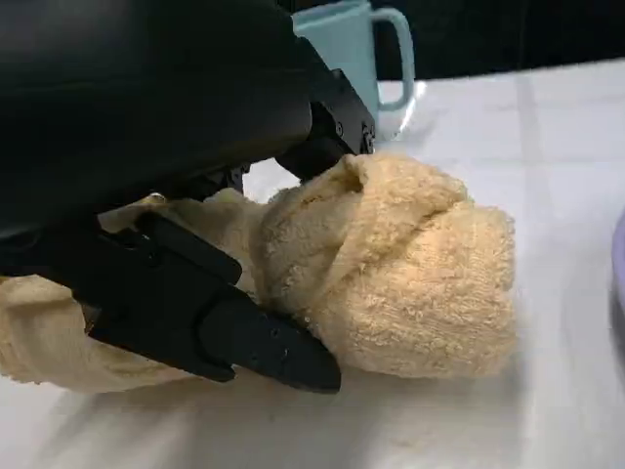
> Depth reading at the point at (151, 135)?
2.4 inches
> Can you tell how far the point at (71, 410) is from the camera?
6.6 inches
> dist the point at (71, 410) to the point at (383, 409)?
5.4 inches
